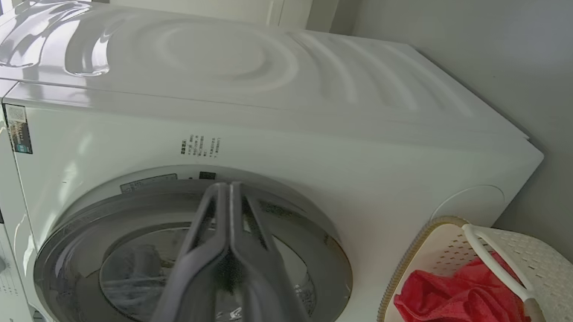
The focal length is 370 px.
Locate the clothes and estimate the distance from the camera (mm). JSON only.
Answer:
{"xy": [456, 314], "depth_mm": 509}

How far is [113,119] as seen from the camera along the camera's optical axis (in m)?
0.415

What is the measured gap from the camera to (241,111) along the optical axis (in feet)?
1.576

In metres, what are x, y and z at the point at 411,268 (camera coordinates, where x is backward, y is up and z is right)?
(-0.636, -0.174, 0.197)

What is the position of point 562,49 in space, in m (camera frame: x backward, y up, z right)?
(-0.587, 0.159, 0.388)

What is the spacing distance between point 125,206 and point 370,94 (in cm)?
40.9

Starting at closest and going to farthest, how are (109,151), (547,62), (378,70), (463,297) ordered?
1. (109,151)
2. (463,297)
3. (547,62)
4. (378,70)

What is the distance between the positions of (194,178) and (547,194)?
0.505m

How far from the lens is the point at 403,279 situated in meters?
0.649

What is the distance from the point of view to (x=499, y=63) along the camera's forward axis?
69.6 cm

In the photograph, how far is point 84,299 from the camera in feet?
1.773

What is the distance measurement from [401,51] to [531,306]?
593mm

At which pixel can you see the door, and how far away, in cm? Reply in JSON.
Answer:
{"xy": [338, 269], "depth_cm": 56.0}

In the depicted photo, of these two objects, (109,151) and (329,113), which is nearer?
(109,151)

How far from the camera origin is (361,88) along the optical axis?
626 mm

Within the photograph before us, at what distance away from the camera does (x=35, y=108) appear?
0.390m

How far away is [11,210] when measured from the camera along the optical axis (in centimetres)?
46.4

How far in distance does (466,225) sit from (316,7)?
3.621ft

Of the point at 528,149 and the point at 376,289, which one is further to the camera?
the point at 376,289
